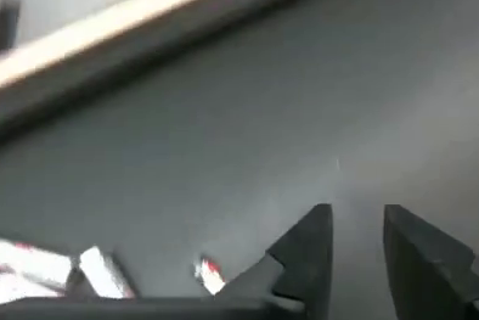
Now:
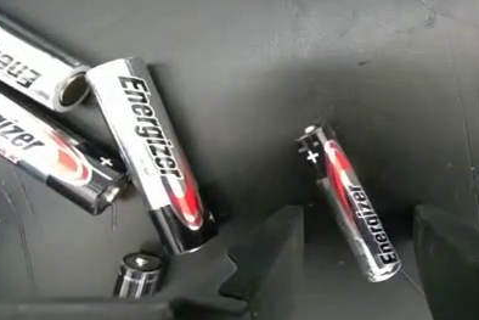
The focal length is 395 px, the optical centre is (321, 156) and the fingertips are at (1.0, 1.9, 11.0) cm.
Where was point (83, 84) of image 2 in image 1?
[75, 271]
